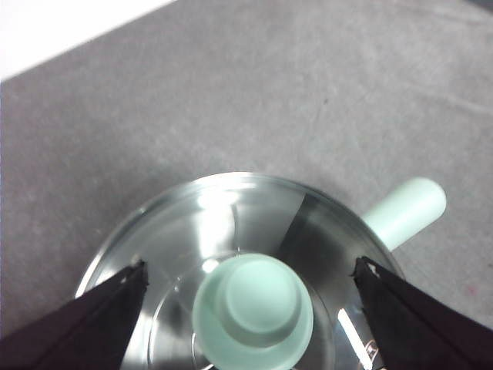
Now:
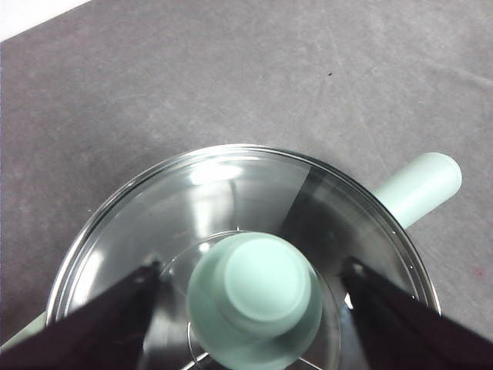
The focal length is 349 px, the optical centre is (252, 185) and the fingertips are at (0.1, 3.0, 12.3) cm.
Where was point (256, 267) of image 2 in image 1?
[254, 286]
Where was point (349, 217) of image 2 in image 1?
[341, 240]
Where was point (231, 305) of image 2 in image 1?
[232, 320]
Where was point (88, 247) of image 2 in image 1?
[105, 268]
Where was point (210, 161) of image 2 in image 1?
[214, 189]
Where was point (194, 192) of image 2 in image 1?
[199, 216]
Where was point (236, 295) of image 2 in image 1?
[237, 311]
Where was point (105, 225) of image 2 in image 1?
[119, 247]
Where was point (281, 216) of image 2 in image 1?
[279, 238]
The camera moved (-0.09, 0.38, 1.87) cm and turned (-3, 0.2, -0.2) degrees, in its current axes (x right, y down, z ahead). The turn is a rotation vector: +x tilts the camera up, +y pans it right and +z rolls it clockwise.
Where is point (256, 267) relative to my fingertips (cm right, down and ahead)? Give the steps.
Match in image 1: (254, 286)
Lens distortion: small
Corrected for the turn = (254, 286) rotated by (3, -0.2, 0.2) degrees = (252, 266)
Shift in x = 252 − 256 = -4 px, too small to triangulate
Estimated depth ≈ 11.1 cm
Right of the camera = (x − centre x) × depth ÷ focal length = (256 − 252) × 11.1 ÷ 349 = 0.1 cm
Down from the camera = (y − centre y) × depth ÷ focal length = (267 − 185) × 11.1 ÷ 349 = 2.6 cm
Offset = (right, down, depth) − fingertips = (0.1, 2.6, 11.1) − (0.1, 3.0, 12.3) = (0.0, -0.4, -1.2) cm
Is that point where the fingertips would close? yes
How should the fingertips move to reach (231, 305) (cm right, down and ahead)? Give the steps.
Match in image 1: (232, 320)
Lens distortion: small
Corrected for the turn = (232, 320) rotated by (3, -0.2, 0.2) degrees = (231, 299)
Shift in y = 299 − 305 = -6 px, too small to triangulate
Estimated depth ≈ 10.6 cm
Right of the camera = (x − centre x) × depth ÷ focal length = (231 − 252) × 10.6 ÷ 349 = -0.6 cm
Down from the camera = (y − centre y) × depth ÷ focal length = (305 − 185) × 10.6 ÷ 349 = 3.6 cm
Offset = (right, down, depth) − fingertips = (-0.6, 3.6, 10.6) − (0.1, 3.0, 12.3) = (-0.7, 0.6, -1.7) cm
Is that point where the fingertips would close? yes
